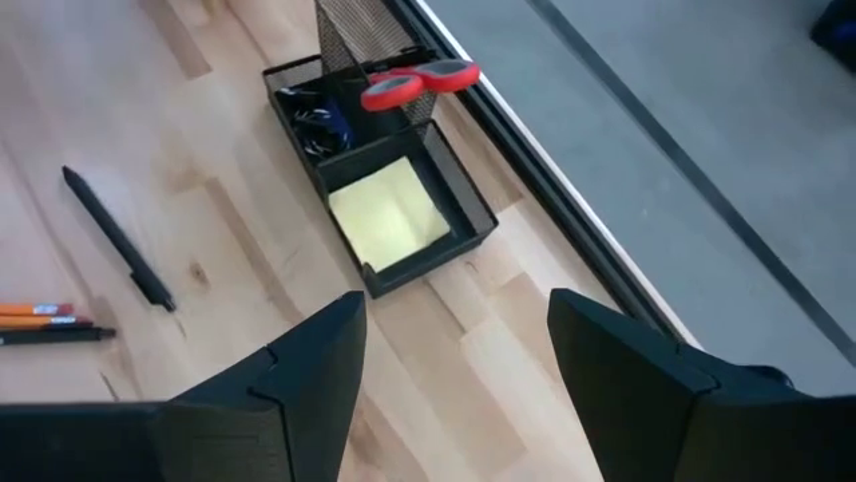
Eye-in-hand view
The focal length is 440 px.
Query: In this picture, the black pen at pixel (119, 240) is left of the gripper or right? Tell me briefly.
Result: Relative to the gripper, the black pen at pixel (119, 240) is on the left.
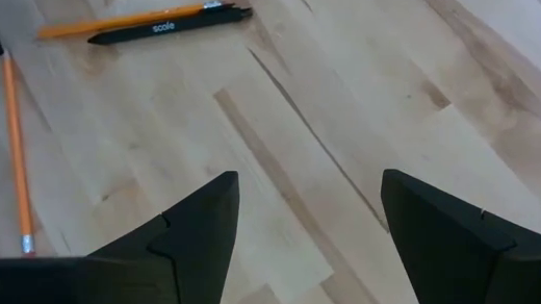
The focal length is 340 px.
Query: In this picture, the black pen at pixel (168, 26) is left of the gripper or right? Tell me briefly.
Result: Relative to the gripper, the black pen at pixel (168, 26) is on the left.
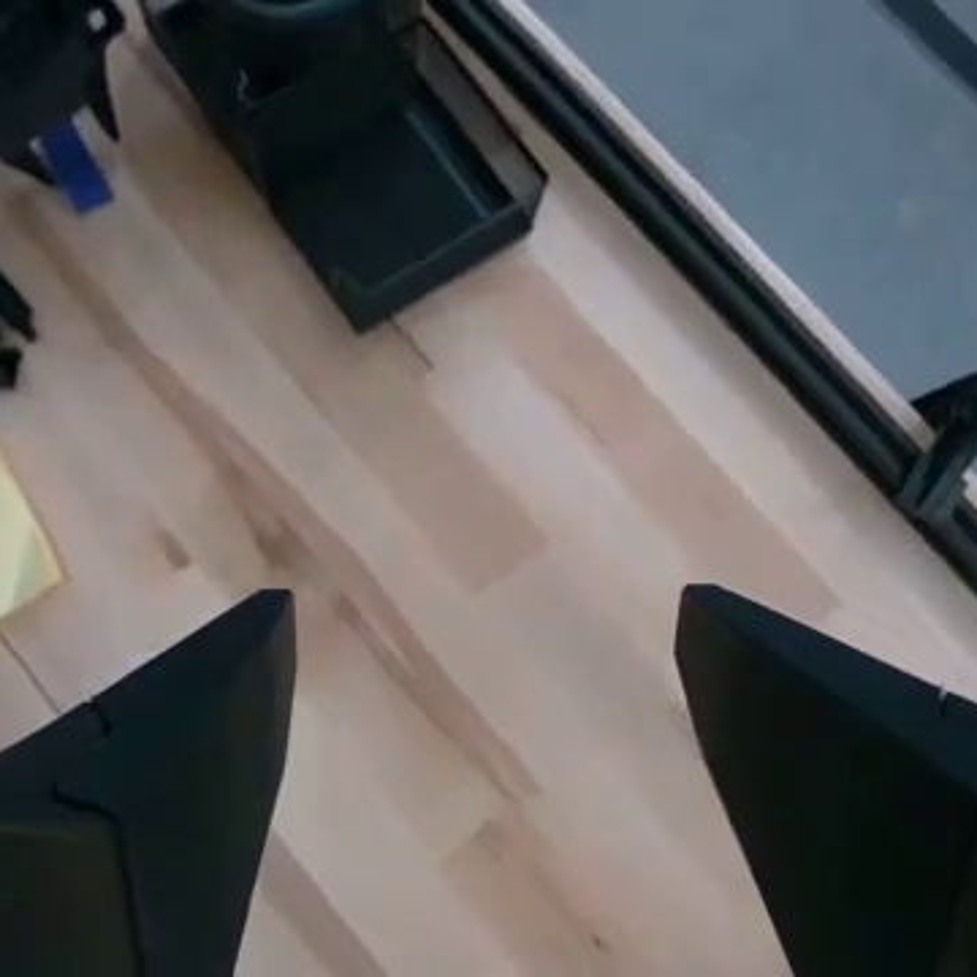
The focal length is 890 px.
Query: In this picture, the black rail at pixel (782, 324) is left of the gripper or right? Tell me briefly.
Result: Relative to the gripper, the black rail at pixel (782, 324) is on the right.
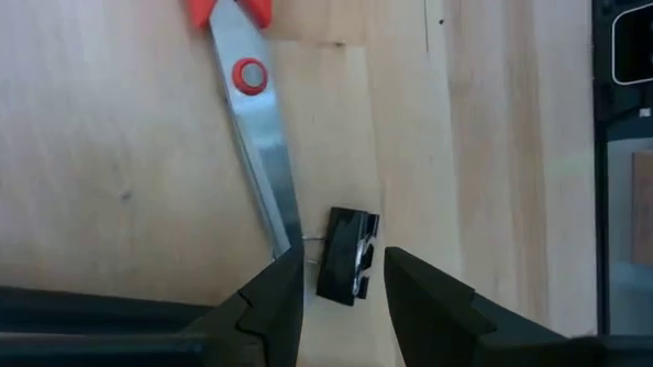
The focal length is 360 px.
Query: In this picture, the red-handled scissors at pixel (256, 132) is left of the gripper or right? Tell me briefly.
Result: Relative to the gripper, the red-handled scissors at pixel (256, 132) is on the left.
